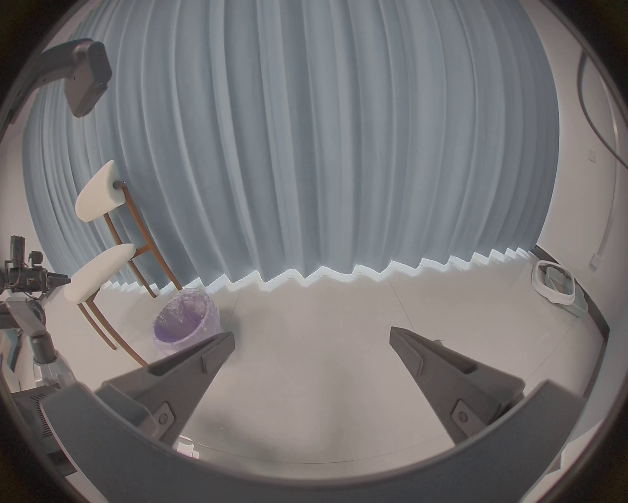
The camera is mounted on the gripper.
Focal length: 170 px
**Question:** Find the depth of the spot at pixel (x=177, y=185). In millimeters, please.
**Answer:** 607

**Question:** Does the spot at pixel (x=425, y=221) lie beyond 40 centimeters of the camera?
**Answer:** Yes

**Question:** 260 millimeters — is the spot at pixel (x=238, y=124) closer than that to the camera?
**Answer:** No

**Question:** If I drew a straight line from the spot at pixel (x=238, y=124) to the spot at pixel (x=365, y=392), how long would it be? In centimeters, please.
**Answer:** 100.5

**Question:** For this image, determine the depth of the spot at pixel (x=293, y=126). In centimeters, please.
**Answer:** 50.6

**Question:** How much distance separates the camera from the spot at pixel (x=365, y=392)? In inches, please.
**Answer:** 16.7

